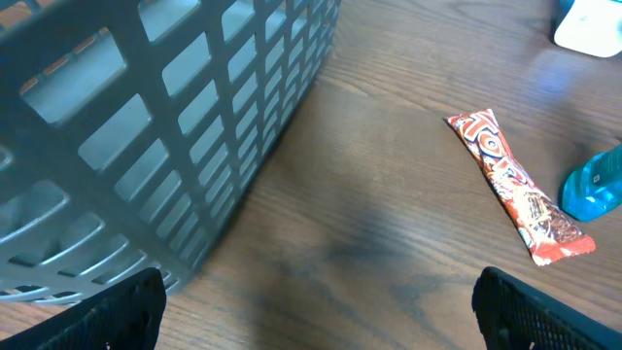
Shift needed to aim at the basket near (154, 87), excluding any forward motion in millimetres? Left: 58 mm, then up: 51 mm.
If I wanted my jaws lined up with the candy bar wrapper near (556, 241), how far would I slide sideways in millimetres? Right: 211 mm.
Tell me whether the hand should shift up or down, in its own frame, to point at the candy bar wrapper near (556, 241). Down.
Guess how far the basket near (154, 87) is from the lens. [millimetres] About 115 mm.
